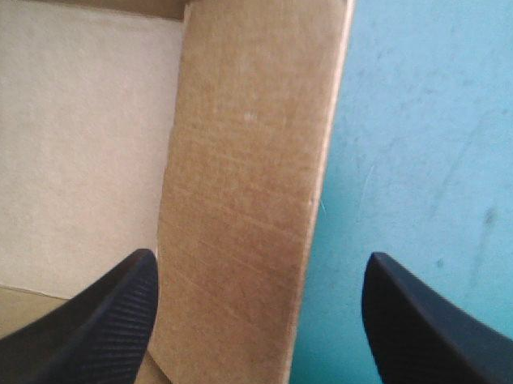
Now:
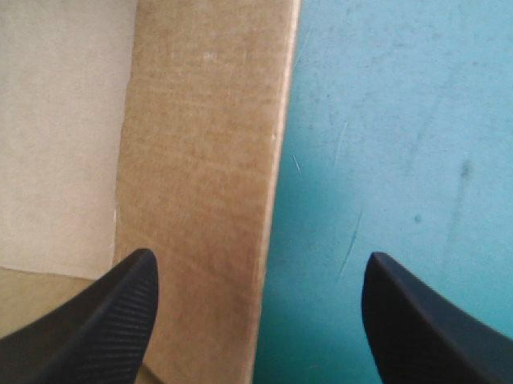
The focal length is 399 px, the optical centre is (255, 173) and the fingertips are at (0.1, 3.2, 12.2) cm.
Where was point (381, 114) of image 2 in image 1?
[408, 159]
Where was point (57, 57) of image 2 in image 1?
[95, 96]
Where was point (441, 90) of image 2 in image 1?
[469, 136]
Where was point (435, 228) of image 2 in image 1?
[457, 273]
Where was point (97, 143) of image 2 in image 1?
[138, 182]
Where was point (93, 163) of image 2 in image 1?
[133, 200]
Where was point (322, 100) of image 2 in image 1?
[350, 143]
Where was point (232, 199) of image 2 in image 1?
[268, 255]
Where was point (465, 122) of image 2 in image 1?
[492, 170]
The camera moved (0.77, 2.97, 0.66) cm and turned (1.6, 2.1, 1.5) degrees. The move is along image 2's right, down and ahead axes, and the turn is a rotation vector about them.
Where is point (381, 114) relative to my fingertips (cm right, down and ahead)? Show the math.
In image 1: (408, 159)
Lens distortion: small
Corrected for the turn = (408, 159) rotated by (-1.6, -2.1, -1.5) degrees = (391, 167)
Disparity in y = 167 − 114 = 53 px
Pixels from centre = 167 − 173 = -6 px
Depth = (focal length × move down − pixels from centre × move ahead) / disparity = (399 × 2.97 − (-6) × 0.66) / 53 = (1185.03 − (-3.96)) / 53 = 1188.99 / 53 = 22.4 cm
Right of the camera = (x − centre x) × depth / focal length = (381 − 255) × 22.4 / 399 = 7.1 cm
Down from the camera = (y − centre y) × depth / focal length = (114 − 173) × 22.4 / 399 = -3.3 cm
Offset = (right, down, depth) − fingertips = (7.1, -3.3, 22.4) − (0.1, 3.2, 12.2) = (7.0, -6.5, 10.2) cm
Between the fingers? no
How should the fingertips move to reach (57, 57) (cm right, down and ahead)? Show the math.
In image 1: (95, 96)
Lens distortion: small
Corrected for the turn = (95, 96) rotated by (-1.6, -2.1, -1.5) degrees = (77, 111)
Disparity in y = 111 − 57 = 54 px
Pixels from centre = 111 − 173 = -62 px
Depth = (focal length × move down − pixels from centre × move ahead) / disparity = (399 × 2.97 − (-62) × 0.66) / 54 = (1185.03 − (-40.92)) / 54 = 1225.95 / 54 = 22.7 cm
Right of the camera = (x − centre x) × depth / focal length = (57 − 255) × 22.7 / 399 = -11.3 cm
Down from the camera = (y − centre y) × depth / focal length = (57 − 173) × 22.7 / 399 = -6.6 cm
Offset = (right, down, depth) − fingertips = (-11.3, -6.6, 22.7) − (0.1, 3.2, 12.2) = (-11.4, -9.8, 10.5) cm
Between the fingers? no
